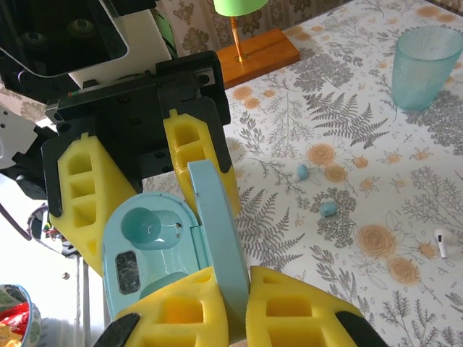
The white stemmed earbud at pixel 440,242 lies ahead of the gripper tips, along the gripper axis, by 18 centimeters.
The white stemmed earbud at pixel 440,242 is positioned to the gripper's right.
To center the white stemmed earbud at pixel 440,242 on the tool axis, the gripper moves 23 centimeters right and 13 centimeters down.
